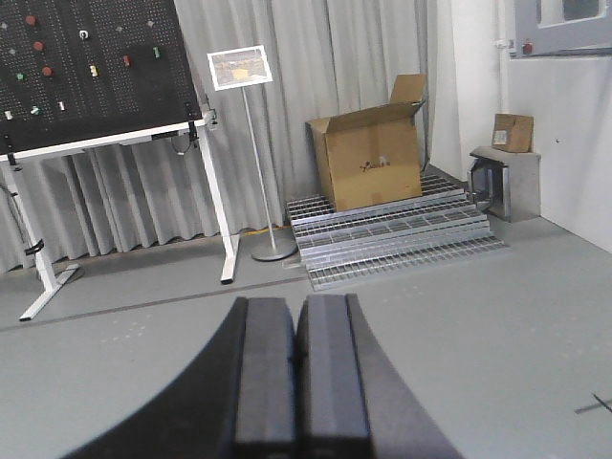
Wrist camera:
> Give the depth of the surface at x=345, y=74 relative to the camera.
The depth is 299.8 centimetres.
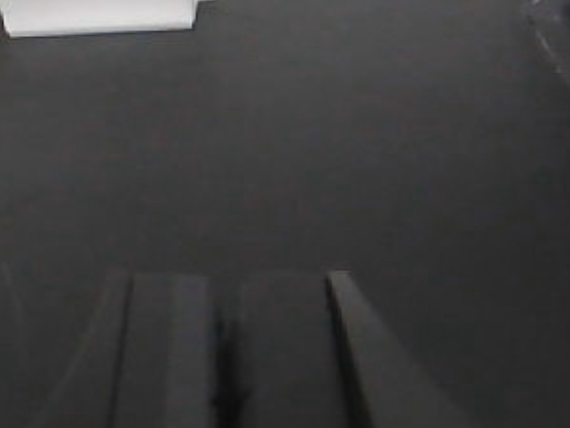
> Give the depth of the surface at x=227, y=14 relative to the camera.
The depth is 66.0 centimetres.
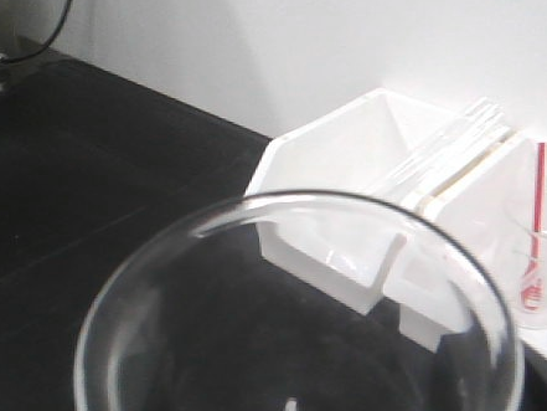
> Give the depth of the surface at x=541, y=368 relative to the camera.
The depth is 9.6 centimetres.
